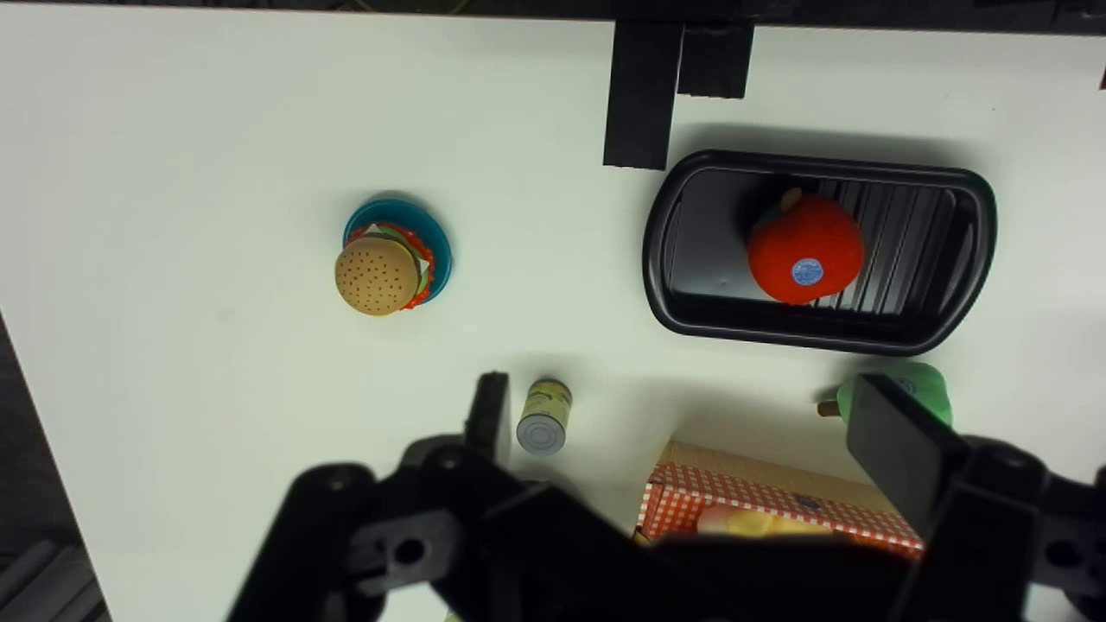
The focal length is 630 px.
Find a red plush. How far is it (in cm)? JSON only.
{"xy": [808, 244], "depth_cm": 44.4}
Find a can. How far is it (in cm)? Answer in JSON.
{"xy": [543, 424], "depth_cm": 54.6}
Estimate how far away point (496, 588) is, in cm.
9.8
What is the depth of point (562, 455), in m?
0.635
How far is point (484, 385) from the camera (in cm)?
14.7
